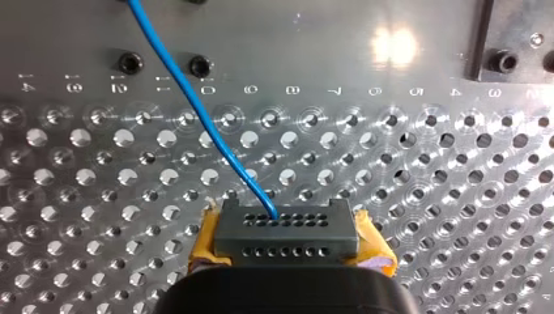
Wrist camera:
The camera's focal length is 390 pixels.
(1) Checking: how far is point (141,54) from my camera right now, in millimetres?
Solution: 177 millimetres
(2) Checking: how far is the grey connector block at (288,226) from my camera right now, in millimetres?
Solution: 114 millimetres
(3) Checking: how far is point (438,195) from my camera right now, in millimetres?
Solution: 213 millimetres
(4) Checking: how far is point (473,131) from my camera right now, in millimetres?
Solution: 202 millimetres
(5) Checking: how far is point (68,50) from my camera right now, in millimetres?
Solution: 174 millimetres
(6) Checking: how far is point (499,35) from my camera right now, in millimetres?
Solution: 182 millimetres
